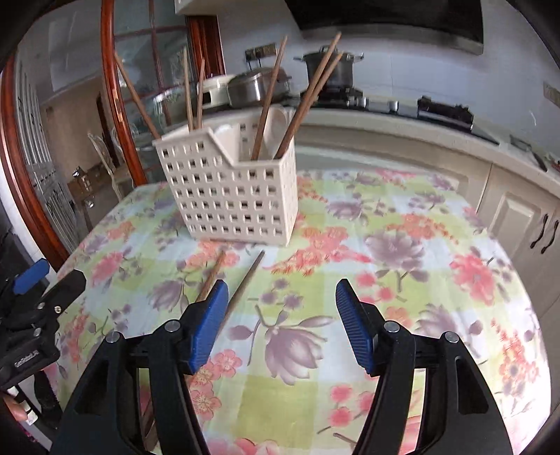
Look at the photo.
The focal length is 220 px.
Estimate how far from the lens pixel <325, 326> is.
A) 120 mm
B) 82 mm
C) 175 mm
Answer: C)
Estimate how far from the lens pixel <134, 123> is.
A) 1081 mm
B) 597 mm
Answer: A)
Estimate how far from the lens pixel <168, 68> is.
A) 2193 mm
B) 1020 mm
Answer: B)
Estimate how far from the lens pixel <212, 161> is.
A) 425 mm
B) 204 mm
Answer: B)
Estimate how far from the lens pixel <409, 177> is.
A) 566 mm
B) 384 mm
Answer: B)
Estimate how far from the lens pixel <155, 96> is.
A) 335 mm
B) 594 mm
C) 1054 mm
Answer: C)
